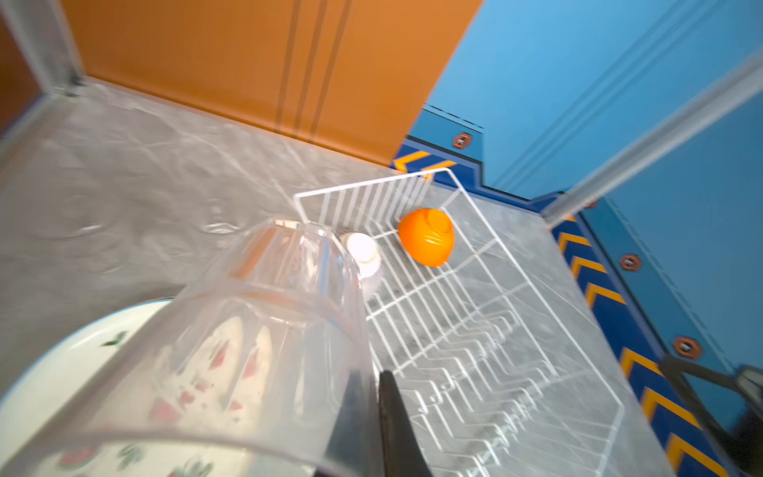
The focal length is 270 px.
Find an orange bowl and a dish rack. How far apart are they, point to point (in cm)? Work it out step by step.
Orange bowl: pixel (425, 229), depth ≈ 48.0 cm
Dish rack: pixel (515, 408), depth ≈ 44.9 cm
Offset in the image plane ≈ 31.8 cm
Depth offset = 48.0 - 44.9 = 3.1 cm
Straight-line distance = sqrt(offset in the image plane^2 + depth offset^2) = sqrt(31.8^2 + 3.1^2) = 32.0 cm
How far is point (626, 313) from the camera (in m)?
0.682
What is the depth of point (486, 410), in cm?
42.4
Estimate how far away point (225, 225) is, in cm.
40.8
